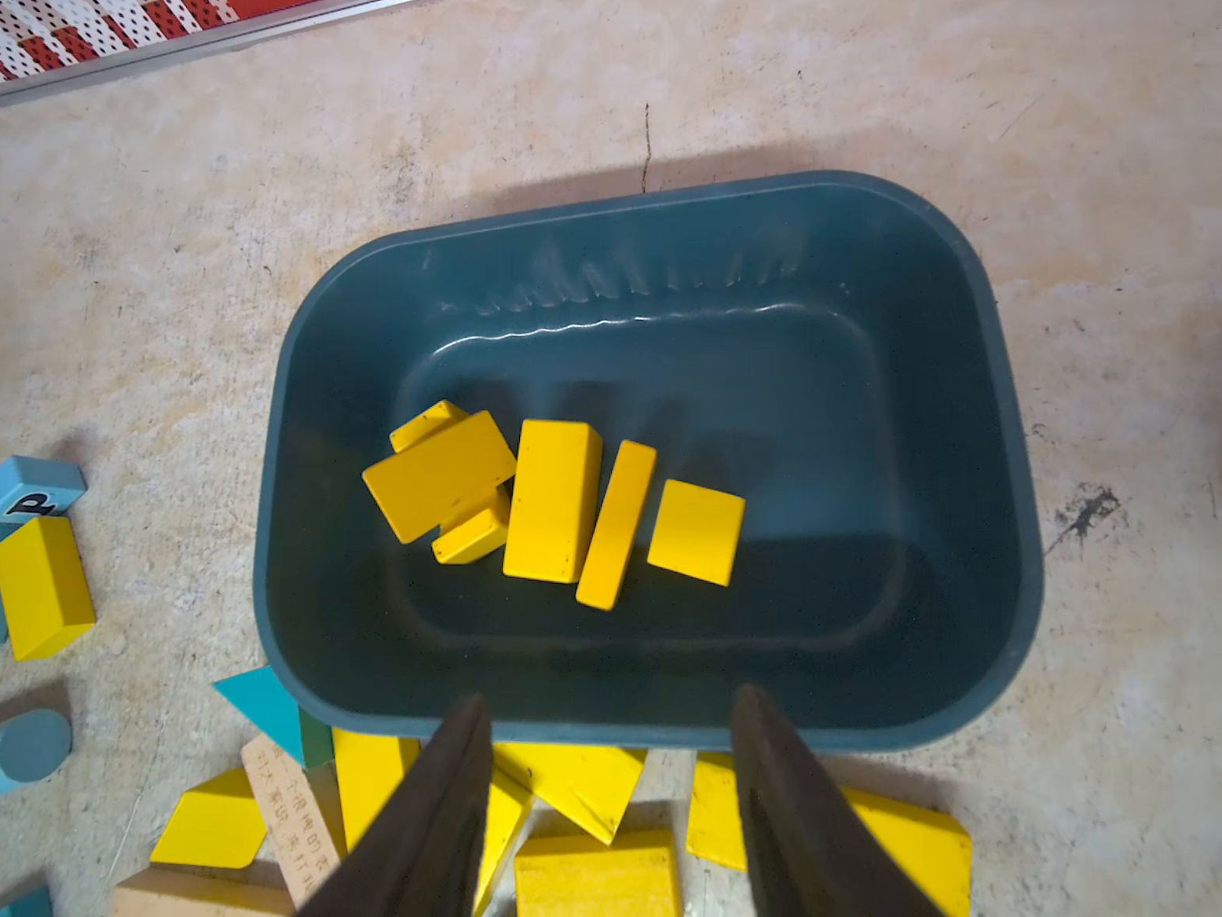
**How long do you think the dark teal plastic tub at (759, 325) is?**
245 millimetres or so.

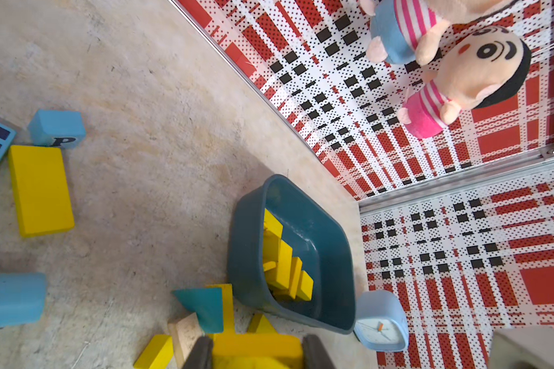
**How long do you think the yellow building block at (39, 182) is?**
62 millimetres or so.

